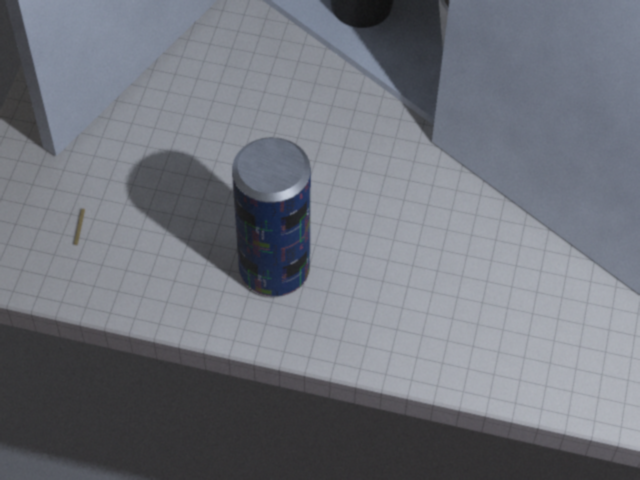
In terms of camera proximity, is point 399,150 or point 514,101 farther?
point 399,150

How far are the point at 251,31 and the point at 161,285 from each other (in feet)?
0.830

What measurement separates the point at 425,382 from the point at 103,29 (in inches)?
14.09

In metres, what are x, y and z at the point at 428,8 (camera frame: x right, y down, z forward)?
(0.091, -0.193, 1.217)

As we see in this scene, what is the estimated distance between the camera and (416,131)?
3.801 feet

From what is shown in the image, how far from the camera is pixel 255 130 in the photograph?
115.7cm

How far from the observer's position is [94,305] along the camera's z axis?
107.0 centimetres

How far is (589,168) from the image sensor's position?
101.9 cm

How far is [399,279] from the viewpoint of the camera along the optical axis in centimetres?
108.5

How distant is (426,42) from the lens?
1197mm

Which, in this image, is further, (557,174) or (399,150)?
(399,150)

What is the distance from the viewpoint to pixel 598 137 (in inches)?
38.91

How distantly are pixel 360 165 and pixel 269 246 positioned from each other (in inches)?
6.21

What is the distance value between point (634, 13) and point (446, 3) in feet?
0.932

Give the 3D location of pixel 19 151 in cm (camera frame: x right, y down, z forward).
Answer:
(-23.6, -7.0, 114.4)

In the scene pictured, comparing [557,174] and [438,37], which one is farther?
[438,37]

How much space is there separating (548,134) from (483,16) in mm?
99

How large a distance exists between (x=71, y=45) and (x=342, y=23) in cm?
24.5

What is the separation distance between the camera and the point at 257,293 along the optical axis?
42.22 inches

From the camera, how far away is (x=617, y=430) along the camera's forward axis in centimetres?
102.1

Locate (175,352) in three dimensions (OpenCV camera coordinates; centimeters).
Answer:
(-10.5, 8.2, 106.3)
